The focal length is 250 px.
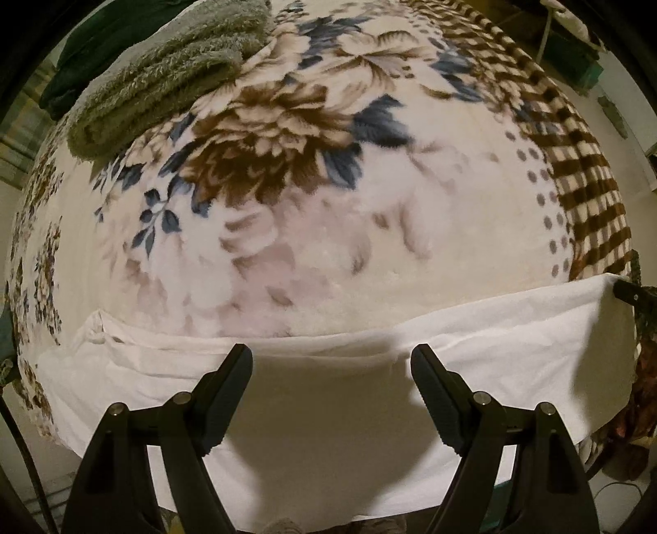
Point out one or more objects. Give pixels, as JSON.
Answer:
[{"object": "folded grey-green fuzzy towel", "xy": [164, 78]}]

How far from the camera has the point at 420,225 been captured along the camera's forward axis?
0.509ft

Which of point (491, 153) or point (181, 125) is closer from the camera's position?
point (491, 153)

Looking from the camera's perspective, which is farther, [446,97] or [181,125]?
[181,125]

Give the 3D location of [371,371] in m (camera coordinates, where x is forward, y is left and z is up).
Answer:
(0.165, -0.029, -0.065)

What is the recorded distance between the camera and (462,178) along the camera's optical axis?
0.503 ft

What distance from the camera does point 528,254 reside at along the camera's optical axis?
145 millimetres

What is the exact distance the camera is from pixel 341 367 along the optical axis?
167 mm

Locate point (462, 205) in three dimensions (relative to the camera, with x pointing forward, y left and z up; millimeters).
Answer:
(152, -92, 50)

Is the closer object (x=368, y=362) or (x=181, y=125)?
(x=368, y=362)

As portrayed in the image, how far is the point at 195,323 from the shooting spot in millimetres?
171

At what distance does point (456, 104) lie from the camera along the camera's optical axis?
0.160 meters

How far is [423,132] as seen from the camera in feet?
0.525

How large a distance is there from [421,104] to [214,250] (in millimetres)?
203

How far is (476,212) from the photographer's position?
0.151 metres

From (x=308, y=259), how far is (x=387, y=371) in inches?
3.67

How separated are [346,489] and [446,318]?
0.159 meters

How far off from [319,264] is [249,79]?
0.729 ft
